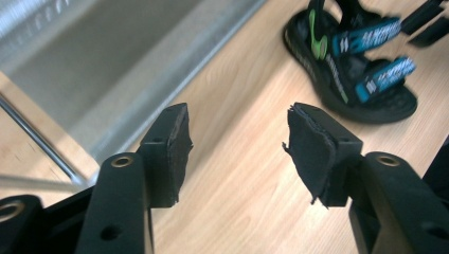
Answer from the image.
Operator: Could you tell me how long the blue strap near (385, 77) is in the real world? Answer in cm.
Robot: roughly 6.6 cm
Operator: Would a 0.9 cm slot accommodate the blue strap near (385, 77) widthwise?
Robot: no
